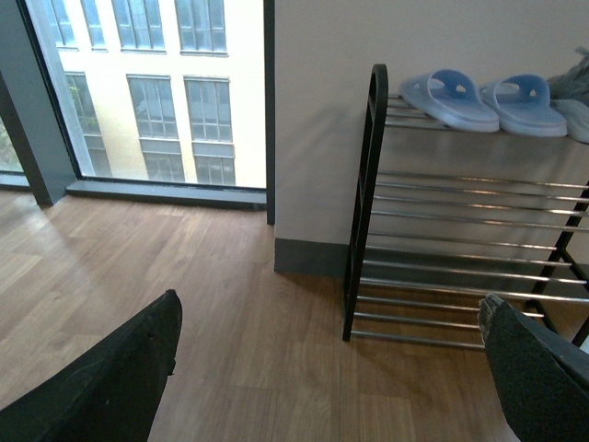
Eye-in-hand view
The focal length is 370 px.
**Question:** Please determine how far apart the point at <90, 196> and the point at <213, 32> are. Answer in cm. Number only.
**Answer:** 71.4

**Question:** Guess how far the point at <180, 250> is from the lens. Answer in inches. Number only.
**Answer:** 41.1

